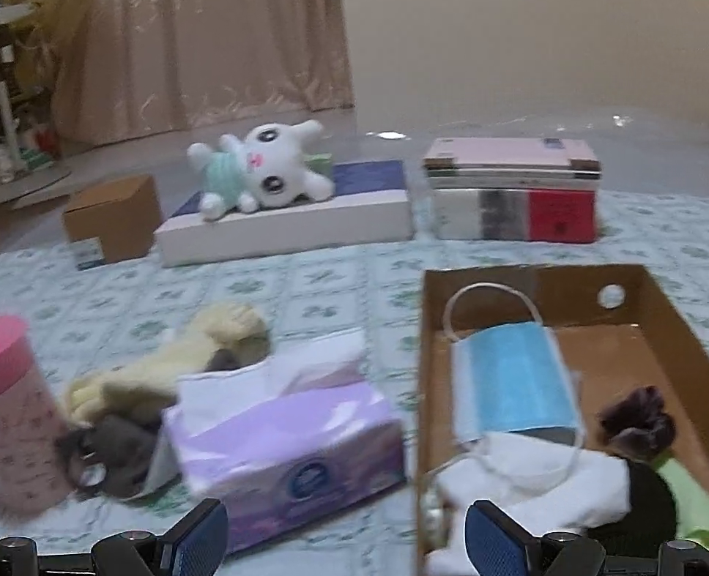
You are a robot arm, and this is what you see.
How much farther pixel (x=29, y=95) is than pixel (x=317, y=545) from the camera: one hundred seventy-three centimetres.
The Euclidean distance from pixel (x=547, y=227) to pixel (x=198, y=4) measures two hundred centimetres.
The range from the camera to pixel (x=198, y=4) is two hundred seven centimetres.
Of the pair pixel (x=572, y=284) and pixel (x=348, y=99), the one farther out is pixel (x=348, y=99).
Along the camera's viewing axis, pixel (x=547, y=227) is seventy-one centimetres out.
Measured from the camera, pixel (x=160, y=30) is two hundred eleven centimetres away.
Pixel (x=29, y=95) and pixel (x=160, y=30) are sixty-five centimetres apart.
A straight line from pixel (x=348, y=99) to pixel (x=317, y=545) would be two hundred eight centimetres long.
